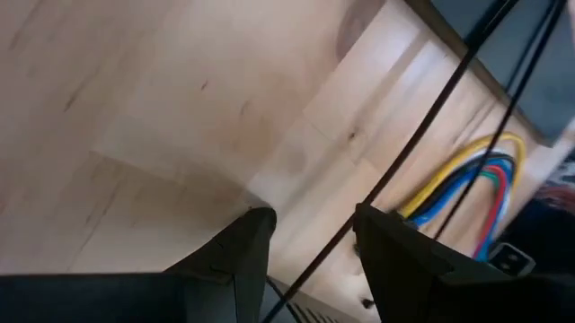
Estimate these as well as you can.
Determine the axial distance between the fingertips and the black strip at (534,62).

Approximately 7.8 centimetres.

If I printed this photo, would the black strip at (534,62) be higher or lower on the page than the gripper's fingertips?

Higher.

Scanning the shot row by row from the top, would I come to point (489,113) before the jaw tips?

Yes.

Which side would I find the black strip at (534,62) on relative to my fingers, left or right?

Right.

